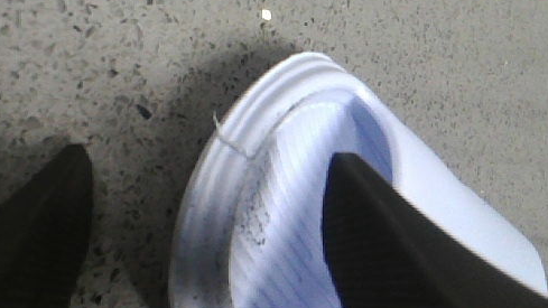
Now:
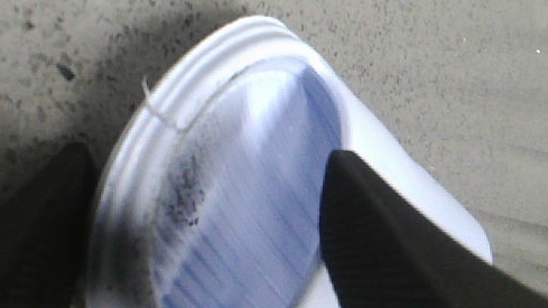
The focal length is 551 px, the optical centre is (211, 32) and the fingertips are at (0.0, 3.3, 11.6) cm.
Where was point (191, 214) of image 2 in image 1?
[258, 235]
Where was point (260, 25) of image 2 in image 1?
[310, 60]
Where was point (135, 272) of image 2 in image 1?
[217, 282]
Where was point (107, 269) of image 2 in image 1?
[192, 280]
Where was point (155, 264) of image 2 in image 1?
[233, 277]
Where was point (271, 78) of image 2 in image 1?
[323, 109]
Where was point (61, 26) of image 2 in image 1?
[138, 71]
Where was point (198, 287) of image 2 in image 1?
[267, 302]
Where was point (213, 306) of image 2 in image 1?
out of view
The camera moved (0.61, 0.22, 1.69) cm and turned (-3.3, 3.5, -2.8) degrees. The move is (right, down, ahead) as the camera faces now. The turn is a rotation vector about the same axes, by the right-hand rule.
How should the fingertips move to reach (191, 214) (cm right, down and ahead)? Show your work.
Same point in image 1: (258, 235)
Lens distortion: small
Without the rotation = (258, 235) rotated by (3.3, -3.5, 2.8) degrees = (215, 200)
Disparity in x = 215 - 191 = 24 px
Pixels from centre = 215 - 211 = 4 px
Depth = (focal length · move right - pixels from centre · move ahead) / disparity = (551 · 0.61 - 4 · 1.69) / 24 = (336.11 - 6.76) / 24 = 329.35 / 24 = 13.7 cm
Right of the camera = (x - centre x) · depth / focal length = (191 - 211) · 13.7 / 551 = -0.5 cm
Down from the camera = (y - centre y) · depth / focal length = (214 - 32) · 13.7 / 551 = 4.5 cm
From the fingertips = (right, down, depth) - fingertips = (-0.5, 4.5, 13.7) - (0.0, 3.3, 11.6) = (-0.5, 1.2, 2.1) cm
Between the fingers? no
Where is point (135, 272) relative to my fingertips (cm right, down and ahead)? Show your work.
Same point in image 1: (217, 282)
Lens distortion: small
Without the rotation = (217, 282) rotated by (3.3, -3.5, 2.8) degrees = (172, 244)
Disparity in x = 172 - 135 = 37 px
Pixels from centre = 172 - 211 = -39 px
Depth = (focal length · move right - pixels from centre · move ahead) / disparity = (551 · 0.61 - (-39) · 1.69) / 37 = (336.11 - (-65.91)) / 37 = 402.02 / 37 = 10.9 cm
Right of the camera = (x - centre x) · depth / focal length = (135 - 211) · 10.9 / 551 = -1.5 cm
Down from the camera = (y - centre y) · depth / focal length = (272 - 32) · 10.9 / 551 = 4.7 cm
From the fingertips = (right, down, depth) - fingertips = (-1.5, 4.7, 10.9) - (0.0, 3.3, 11.6) = (-1.5, 1.4, -0.7) cm
Between the fingers? maybe
